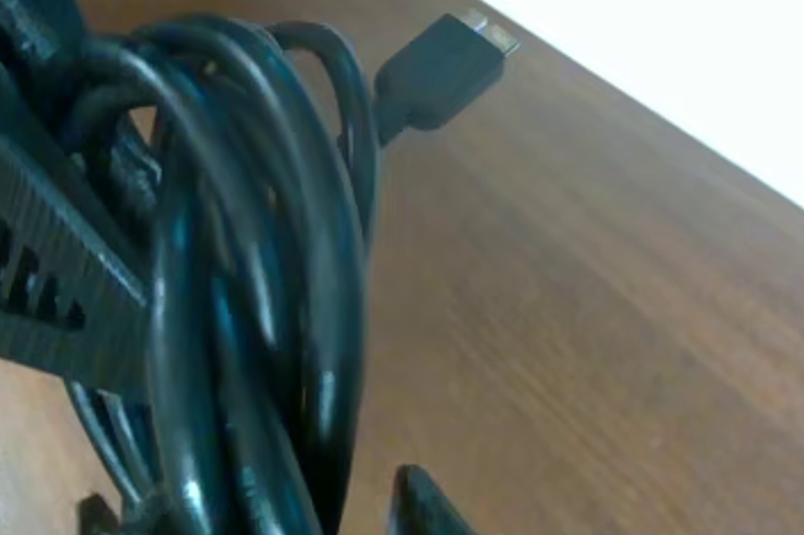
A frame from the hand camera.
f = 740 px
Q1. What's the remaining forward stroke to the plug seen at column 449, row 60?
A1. 0.068m

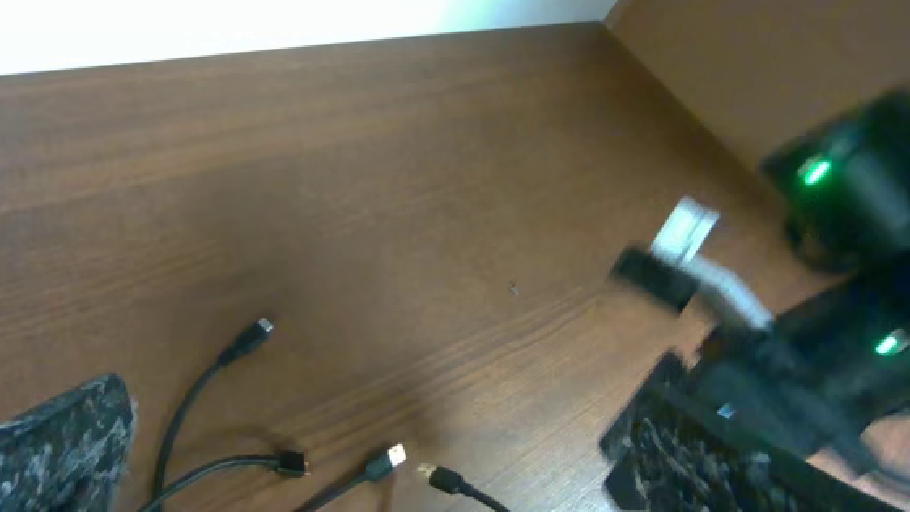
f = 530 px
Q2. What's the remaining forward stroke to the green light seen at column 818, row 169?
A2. 0.165m

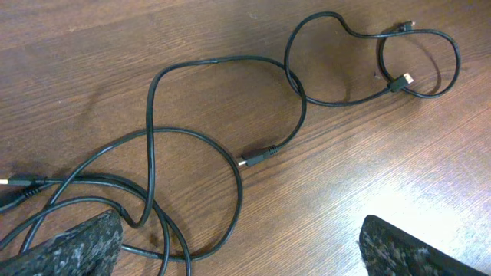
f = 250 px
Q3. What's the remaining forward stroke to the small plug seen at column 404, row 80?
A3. 0.303m

